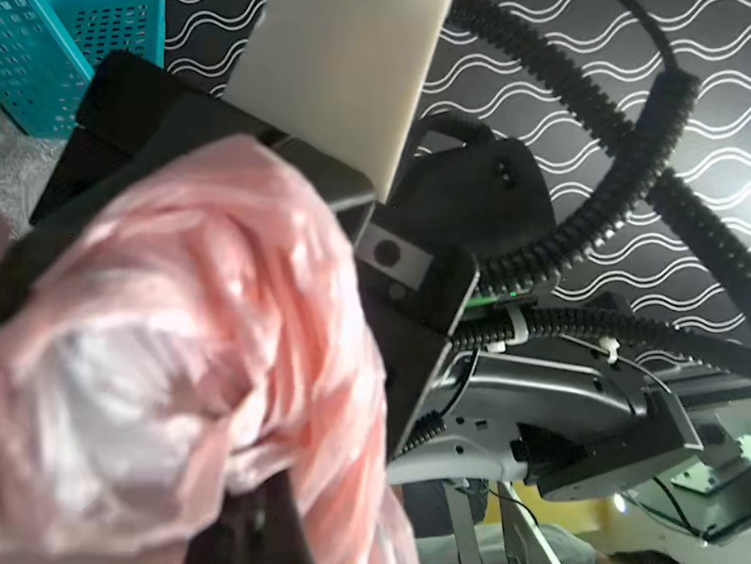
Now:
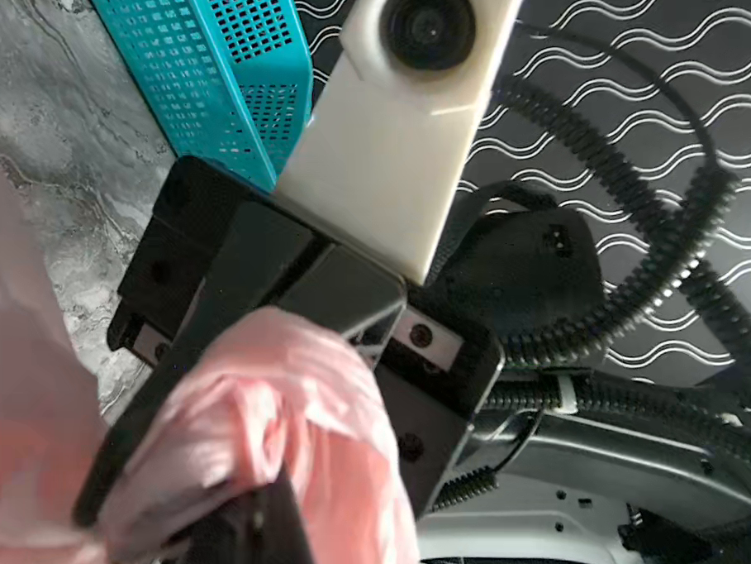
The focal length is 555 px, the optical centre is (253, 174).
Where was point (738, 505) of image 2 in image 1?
[618, 413]
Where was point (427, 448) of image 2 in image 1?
moved
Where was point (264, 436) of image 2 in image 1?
moved
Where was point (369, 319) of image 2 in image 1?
moved
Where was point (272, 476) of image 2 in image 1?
moved
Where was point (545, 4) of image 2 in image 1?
out of view
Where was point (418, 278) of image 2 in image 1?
moved
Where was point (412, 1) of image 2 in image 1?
moved
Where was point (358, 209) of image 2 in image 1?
moved
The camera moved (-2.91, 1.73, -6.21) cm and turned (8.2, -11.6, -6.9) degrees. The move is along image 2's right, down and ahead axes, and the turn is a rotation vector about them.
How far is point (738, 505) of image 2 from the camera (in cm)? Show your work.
In image 1: (618, 413)
Lens distortion: small, but non-square pixels can throw off triangulation
Estimated depth ≈ 27.1 cm
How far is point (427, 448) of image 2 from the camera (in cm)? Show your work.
In image 1: it moved, so can't triangulate
Estimated depth ≈ 15.7 cm
